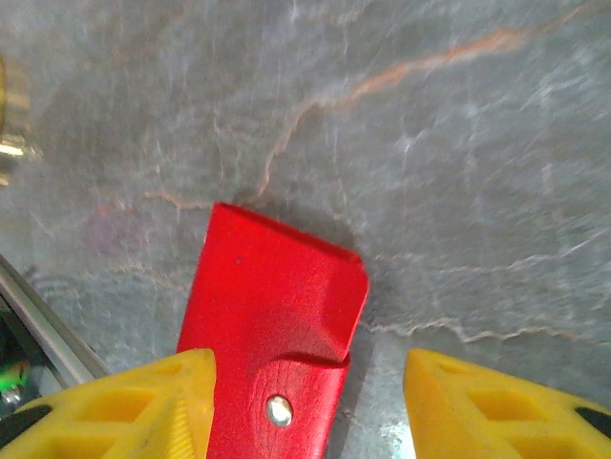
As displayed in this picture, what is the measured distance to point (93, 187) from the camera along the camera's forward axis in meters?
0.25

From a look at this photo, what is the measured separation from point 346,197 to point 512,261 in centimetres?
5.7

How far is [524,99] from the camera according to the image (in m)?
0.10

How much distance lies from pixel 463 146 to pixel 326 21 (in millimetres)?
76

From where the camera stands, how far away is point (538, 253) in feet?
0.32

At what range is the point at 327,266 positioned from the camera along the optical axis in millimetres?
119

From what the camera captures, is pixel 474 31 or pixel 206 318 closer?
pixel 474 31

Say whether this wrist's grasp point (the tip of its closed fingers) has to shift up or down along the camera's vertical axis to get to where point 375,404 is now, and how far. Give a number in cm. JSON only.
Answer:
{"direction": "down", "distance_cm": 2.4}

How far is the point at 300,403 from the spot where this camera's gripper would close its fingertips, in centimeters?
3.6

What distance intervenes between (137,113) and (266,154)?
0.11 metres

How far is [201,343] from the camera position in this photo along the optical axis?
15.1 cm

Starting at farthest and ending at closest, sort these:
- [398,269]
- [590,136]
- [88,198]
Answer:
1. [88,198]
2. [398,269]
3. [590,136]

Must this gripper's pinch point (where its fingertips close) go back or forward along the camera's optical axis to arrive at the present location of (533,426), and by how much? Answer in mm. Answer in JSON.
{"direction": "back", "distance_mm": 35}

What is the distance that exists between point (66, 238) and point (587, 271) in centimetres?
30.3

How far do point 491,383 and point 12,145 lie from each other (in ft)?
1.42

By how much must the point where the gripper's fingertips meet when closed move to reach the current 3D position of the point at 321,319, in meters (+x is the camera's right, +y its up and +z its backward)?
(0.003, 0.005, -0.026)

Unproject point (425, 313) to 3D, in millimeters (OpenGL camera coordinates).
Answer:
(36, -27, -115)

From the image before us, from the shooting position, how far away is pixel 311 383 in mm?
119

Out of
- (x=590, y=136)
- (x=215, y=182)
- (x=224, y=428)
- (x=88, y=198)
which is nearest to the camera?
(x=590, y=136)

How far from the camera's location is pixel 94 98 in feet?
0.84

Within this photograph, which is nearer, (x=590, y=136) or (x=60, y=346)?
(x=590, y=136)

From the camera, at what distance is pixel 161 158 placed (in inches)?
8.02

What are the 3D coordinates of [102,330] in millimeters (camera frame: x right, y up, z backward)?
(-128, -65, -230)

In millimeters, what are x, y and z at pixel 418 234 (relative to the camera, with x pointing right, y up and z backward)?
(35, -3, -118)

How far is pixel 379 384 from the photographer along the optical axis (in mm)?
122

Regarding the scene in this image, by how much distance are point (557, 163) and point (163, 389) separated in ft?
0.35

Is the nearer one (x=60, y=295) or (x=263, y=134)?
(x=263, y=134)
